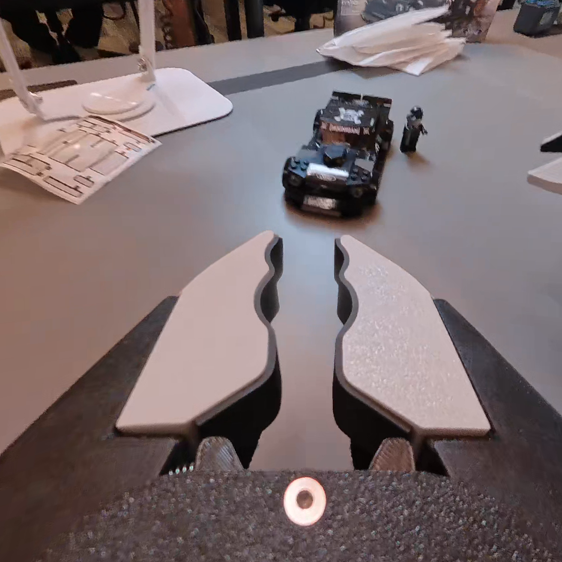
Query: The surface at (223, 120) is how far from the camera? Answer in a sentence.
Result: The image puts the surface at (223, 120) at a depth of 38.6 centimetres.
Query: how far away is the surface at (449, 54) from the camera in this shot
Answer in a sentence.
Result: The range from the camera to the surface at (449, 54) is 49.7 centimetres.
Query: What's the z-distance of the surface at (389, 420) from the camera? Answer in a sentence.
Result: The range from the camera to the surface at (389, 420) is 6.5 centimetres.
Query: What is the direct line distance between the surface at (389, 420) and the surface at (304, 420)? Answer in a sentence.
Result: A string stretched from the surface at (389, 420) to the surface at (304, 420) would measure 12.0 centimetres.
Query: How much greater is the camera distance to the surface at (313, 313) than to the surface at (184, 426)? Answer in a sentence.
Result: Behind the surface at (184, 426), at a greater camera distance, sits the surface at (313, 313), by 15.1 centimetres.
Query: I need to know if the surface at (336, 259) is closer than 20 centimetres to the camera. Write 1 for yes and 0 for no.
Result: 1
